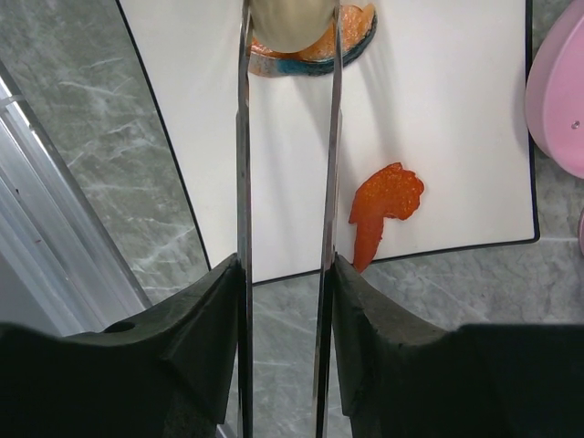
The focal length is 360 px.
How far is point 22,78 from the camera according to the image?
239 millimetres

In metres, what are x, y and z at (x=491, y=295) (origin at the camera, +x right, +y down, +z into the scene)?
(0.143, 0.058, 0.265)

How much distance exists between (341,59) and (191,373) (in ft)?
0.601

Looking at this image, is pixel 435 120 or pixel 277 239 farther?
pixel 277 239

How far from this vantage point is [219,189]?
238mm

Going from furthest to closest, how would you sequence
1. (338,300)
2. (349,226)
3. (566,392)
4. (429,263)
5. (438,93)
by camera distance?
(429,263), (349,226), (438,93), (338,300), (566,392)

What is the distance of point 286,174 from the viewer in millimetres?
233

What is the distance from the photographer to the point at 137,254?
11.10 inches

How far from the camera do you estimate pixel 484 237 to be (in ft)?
0.746

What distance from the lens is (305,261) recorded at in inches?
9.84

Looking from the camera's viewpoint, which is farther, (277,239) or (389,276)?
(389,276)

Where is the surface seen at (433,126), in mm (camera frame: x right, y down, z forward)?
(80, -54, 213)

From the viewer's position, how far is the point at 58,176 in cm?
26.3

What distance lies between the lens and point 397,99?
21.0 centimetres

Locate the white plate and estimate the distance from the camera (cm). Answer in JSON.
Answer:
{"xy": [438, 119], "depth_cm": 21.1}

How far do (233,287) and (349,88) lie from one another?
0.490ft

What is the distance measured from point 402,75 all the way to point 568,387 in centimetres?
20.4

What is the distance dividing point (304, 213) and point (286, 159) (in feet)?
0.125

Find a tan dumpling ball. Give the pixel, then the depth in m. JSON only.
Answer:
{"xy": [289, 24], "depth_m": 0.168}
